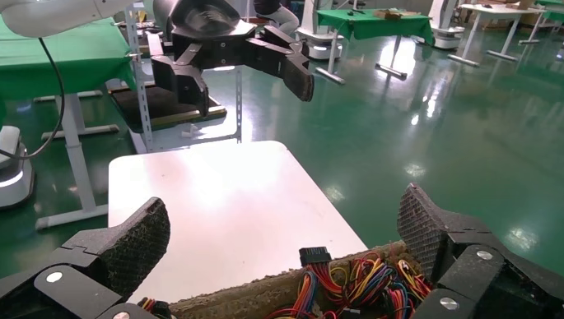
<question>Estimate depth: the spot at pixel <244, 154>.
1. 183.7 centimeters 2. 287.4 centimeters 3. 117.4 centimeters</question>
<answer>3.</answer>
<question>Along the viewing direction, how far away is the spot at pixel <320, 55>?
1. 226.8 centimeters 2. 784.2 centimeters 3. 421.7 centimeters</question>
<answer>3.</answer>
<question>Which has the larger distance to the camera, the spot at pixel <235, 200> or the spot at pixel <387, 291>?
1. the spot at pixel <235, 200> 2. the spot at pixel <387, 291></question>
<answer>1.</answer>
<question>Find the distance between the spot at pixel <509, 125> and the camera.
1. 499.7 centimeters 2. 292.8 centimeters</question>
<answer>2.</answer>
